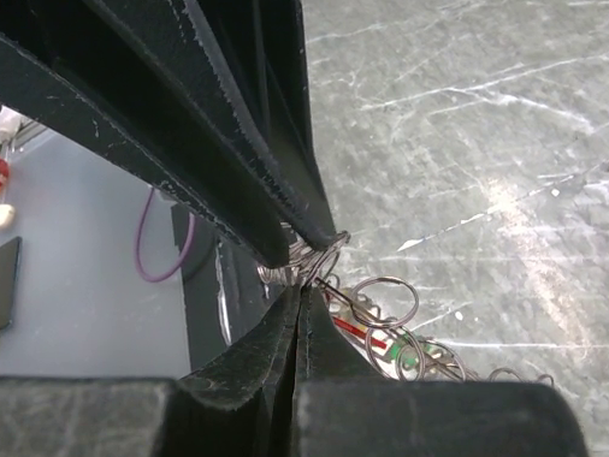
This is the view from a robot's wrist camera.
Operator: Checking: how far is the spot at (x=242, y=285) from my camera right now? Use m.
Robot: 0.537 metres
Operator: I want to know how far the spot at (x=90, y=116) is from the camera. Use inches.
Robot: 4.3 inches
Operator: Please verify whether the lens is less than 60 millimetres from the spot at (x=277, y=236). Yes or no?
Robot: No
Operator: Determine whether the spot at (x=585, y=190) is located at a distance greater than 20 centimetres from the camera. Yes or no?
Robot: Yes
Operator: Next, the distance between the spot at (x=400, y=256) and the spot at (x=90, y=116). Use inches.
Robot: 15.2 inches
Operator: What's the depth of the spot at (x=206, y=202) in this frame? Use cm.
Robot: 12.5 centimetres
